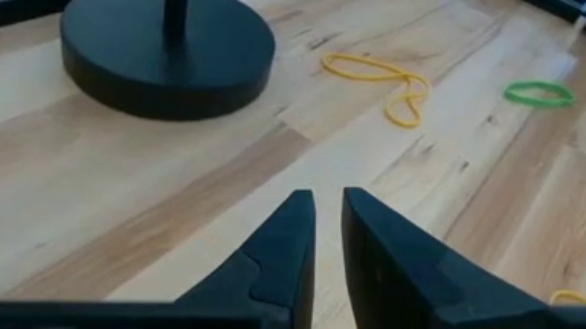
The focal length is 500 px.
Question: Which sits closer to the camera, point (99, 26) or point (106, 180), in this frame? Answer in a sentence.
Answer: The nearer one is point (106, 180).

Question: Please determine how far apart point (397, 118) and point (144, 309) are. Tell me briefly.
Answer: Looks like 36.1 cm.

Question: Find the distance between point (133, 102) and the camera. Answer in a sentence.
Answer: Point (133, 102) sits about 31.0 cm away.

Question: closer to camera: point (397, 118) or point (244, 162)? Tell me briefly.
Answer: point (244, 162)

Question: Guess how far point (25, 5) is from the lens. Answer in a sentence.
Answer: It's roughly 35.8 cm from the lens.

Question: Is point (144, 309) out past 7.7 cm from the camera?
Answer: no

